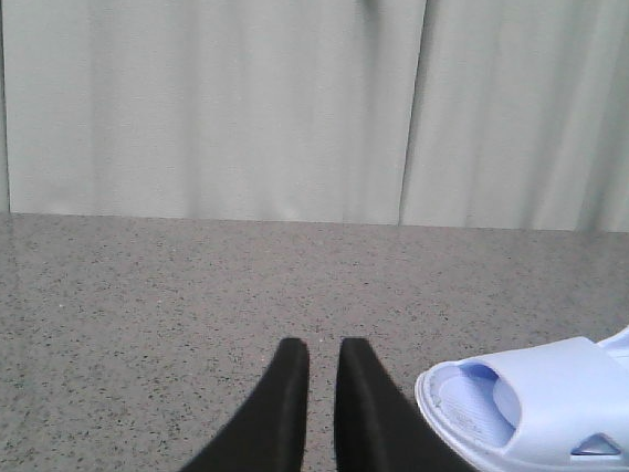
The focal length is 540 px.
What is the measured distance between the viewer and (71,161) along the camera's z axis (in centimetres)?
56.6

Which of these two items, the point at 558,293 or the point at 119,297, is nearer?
the point at 119,297

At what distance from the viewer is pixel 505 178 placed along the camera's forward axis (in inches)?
28.01

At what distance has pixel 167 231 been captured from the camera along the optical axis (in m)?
0.578

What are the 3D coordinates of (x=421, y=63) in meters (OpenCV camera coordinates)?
(0.123, -0.197, 0.617)

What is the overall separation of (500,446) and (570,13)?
549mm

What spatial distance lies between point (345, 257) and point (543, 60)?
35.4 centimetres

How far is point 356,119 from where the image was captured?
63.0cm

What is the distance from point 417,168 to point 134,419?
0.446m

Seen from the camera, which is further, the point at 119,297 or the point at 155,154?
the point at 155,154

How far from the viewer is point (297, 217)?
0.653m

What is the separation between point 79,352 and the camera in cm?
38.0

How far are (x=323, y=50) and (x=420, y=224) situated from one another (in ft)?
0.815

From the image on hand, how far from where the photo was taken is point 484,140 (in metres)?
0.681

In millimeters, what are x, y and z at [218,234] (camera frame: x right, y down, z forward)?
(-103, -1, 585)

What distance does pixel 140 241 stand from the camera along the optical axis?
0.549 meters

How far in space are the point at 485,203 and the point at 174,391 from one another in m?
0.505

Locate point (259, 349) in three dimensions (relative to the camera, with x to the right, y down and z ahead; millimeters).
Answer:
(-41, 84, 405)

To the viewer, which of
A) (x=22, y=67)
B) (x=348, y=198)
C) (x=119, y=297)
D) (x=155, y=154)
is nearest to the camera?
(x=119, y=297)

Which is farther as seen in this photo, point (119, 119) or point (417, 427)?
point (119, 119)

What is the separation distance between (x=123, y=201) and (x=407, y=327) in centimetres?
33.8

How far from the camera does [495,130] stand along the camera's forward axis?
68.7 centimetres

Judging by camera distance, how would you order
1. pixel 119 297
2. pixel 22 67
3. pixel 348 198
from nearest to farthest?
pixel 119 297, pixel 22 67, pixel 348 198
